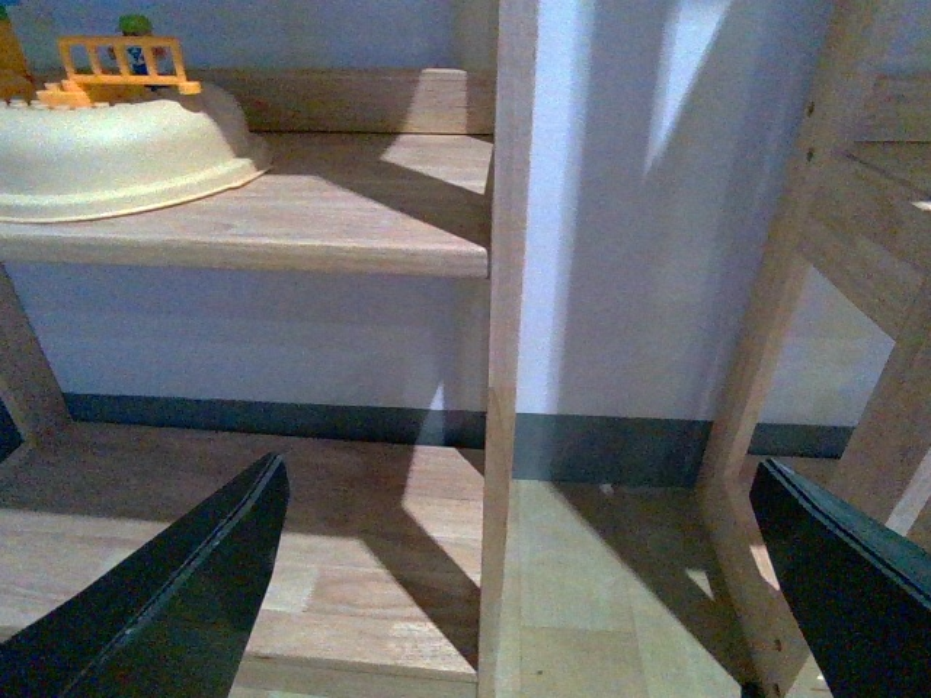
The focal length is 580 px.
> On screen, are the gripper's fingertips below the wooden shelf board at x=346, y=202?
Yes.
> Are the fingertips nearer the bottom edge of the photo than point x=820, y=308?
Yes.
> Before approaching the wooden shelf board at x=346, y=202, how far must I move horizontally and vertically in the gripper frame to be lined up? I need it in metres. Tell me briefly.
Shift 0.084 m left and 0.030 m down.
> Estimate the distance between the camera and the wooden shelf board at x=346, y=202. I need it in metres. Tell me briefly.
0.371 m, roughly.
